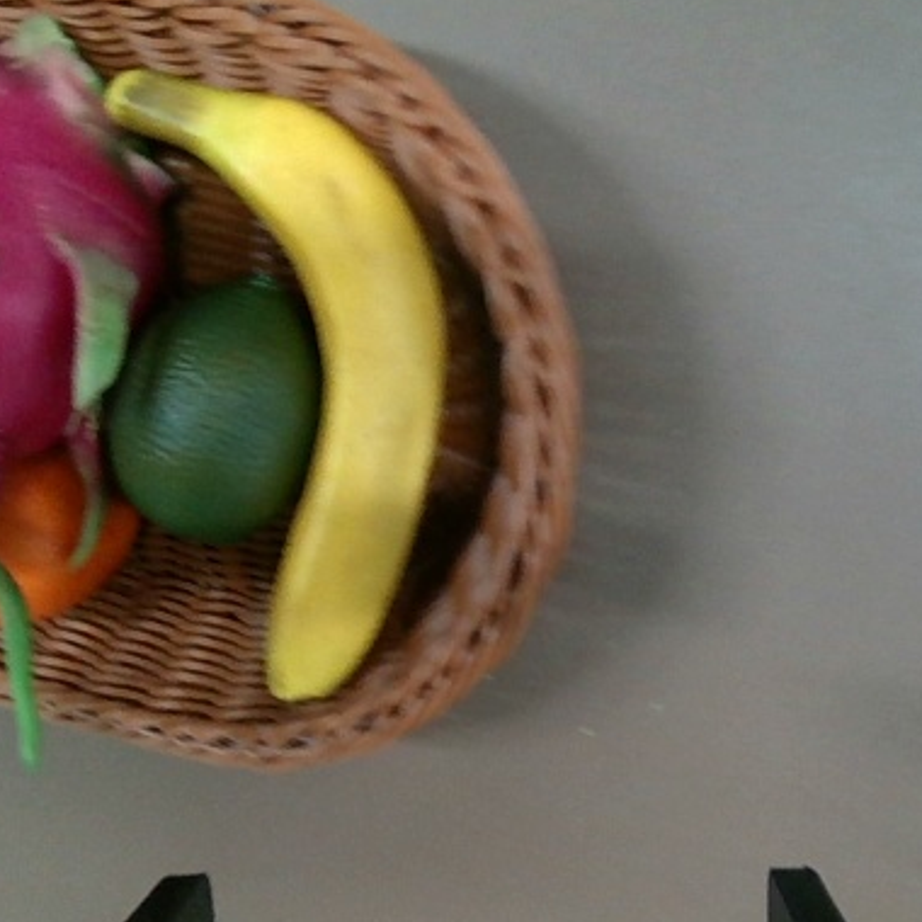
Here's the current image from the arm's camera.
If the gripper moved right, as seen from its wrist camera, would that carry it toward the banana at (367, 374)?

no

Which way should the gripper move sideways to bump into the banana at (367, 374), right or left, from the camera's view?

left

